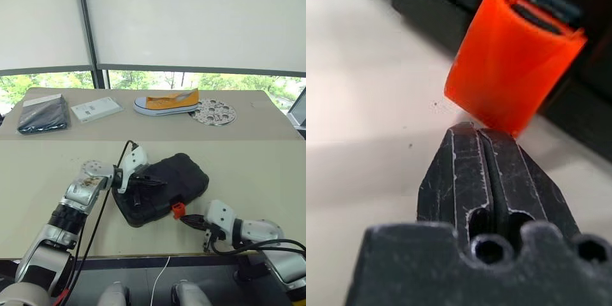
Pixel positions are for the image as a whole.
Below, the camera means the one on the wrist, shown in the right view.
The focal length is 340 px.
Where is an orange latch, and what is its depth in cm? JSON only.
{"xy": [512, 63], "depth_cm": 8.3}
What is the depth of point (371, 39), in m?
0.130
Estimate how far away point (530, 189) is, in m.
0.068
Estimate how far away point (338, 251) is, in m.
0.091
